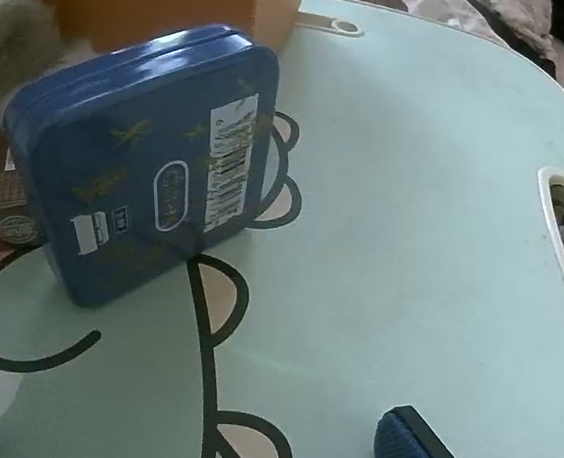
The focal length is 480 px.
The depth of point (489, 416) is 12 centimeters.
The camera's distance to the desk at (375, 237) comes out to 16 centimeters.
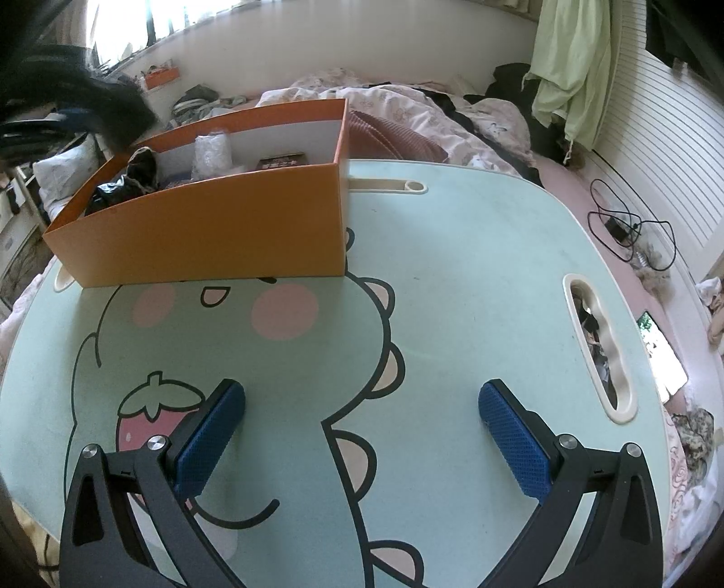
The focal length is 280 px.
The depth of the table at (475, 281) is 15 centimeters.
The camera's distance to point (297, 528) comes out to 8 centimeters.
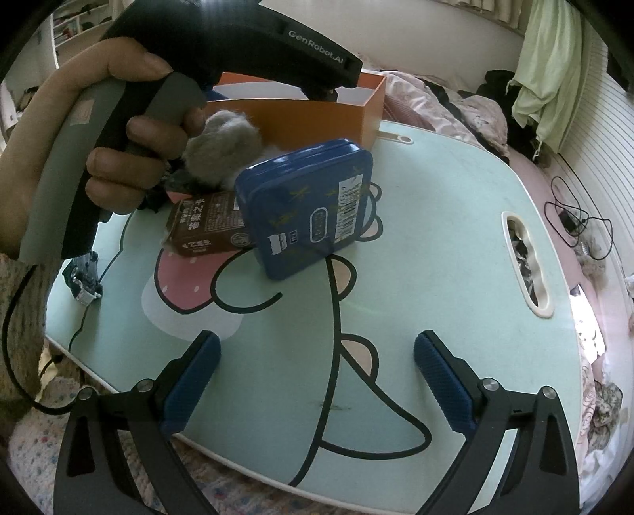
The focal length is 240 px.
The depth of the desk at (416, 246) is 15 centimeters.
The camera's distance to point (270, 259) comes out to 11 centimeters.
